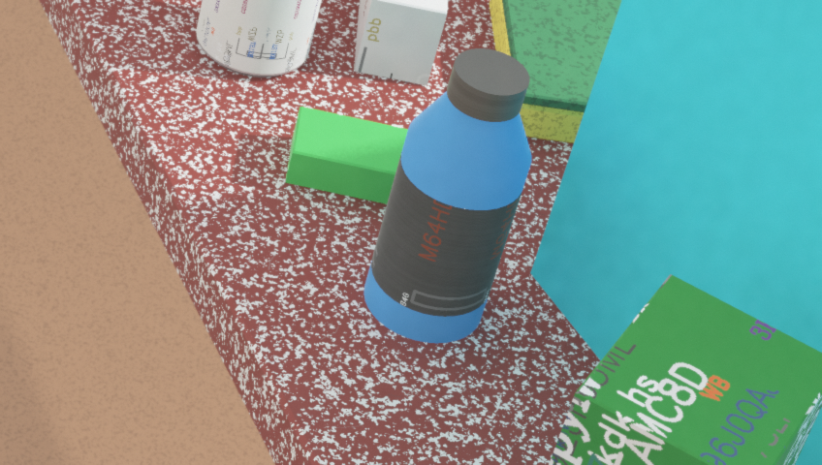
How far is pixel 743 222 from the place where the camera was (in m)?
0.87

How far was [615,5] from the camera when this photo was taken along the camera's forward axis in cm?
112.9

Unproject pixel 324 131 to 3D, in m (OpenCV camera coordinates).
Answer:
(-0.038, -0.044, 1.010)

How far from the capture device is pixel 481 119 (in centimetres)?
88.7

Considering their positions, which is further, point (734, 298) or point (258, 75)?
point (258, 75)

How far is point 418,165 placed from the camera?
0.90 metres

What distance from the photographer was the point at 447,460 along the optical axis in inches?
35.27

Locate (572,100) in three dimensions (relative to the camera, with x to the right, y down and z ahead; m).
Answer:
(0.074, -0.061, 1.059)

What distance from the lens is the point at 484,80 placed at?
0.89 meters

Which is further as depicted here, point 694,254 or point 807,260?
point 694,254

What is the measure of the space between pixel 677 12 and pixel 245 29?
239 millimetres

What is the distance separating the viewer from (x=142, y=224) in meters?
2.25

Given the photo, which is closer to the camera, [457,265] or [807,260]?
[807,260]

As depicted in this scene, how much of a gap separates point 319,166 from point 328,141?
1.3 centimetres

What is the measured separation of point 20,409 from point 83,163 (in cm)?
35.8

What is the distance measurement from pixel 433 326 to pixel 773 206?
16.1 centimetres

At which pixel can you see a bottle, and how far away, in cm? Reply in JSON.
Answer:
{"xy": [452, 202], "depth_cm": 90.1}

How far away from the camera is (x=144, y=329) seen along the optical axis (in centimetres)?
213.8
